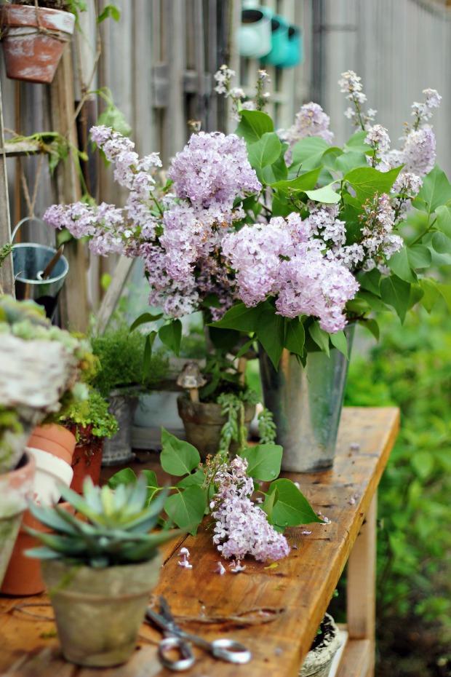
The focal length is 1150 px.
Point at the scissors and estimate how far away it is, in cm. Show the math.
Pixel: (186, 641)
Edges: (145, 619), (246, 662)
Span in pixels = √((246 - 145)² + (662 - 619)²) = 110 px
Physical span ≈ 13.1 cm
Distance = focal length · physical span / span in pixels = 1150 · 13.1 / 110 = 137.0 cm
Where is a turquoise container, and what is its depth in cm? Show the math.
Pixel: (278, 41)
Edges: (275, 65), (280, 17)
Span in pixels = √((280 - 275)² + (65 - 17)²) = 48 px
Physical span ≈ 14.6 cm
Distance = focal length · physical span / span in pixels = 1150 · 14.6 / 48 = 349.8 cm
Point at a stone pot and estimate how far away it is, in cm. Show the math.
Pixel: (99, 608)
Edges: (62, 652), (157, 553)
Span in pixels = √((157 - 62)² + (652 - 553)²) = 137 px
Physical span ≈ 15.8 cm
Distance = focal length · physical span / span in pixels = 1150 · 15.8 / 137 = 132.6 cm
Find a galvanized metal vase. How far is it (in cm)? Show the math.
Pixel: (306, 405)
Edges: (303, 471), (309, 353)
Span in pixels = √((309 - 303)² + (471 - 353)²) = 118 px
Physical span ≈ 19.7 cm
Distance = focal length · physical span / span in pixels = 1150 · 19.7 / 118 = 192.0 cm
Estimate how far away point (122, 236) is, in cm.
176.8
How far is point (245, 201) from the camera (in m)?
1.81
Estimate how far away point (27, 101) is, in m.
2.04
